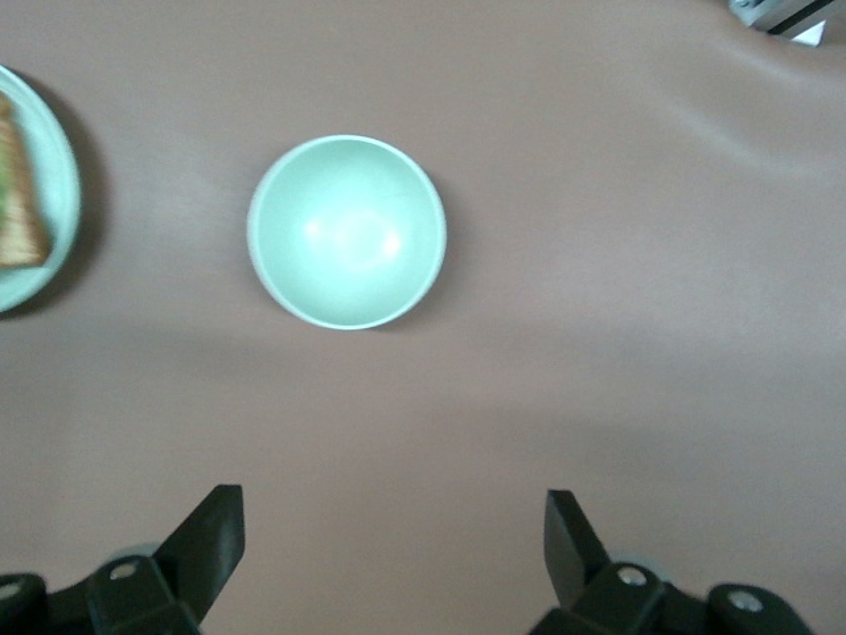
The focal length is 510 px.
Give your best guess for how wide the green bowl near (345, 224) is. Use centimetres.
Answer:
Side to side, the width of the green bowl near (345, 224) is about 13.8 cm.
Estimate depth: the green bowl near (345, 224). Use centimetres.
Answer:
From the viewpoint of this photo, the green bowl near (345, 224) is 40.3 cm away.
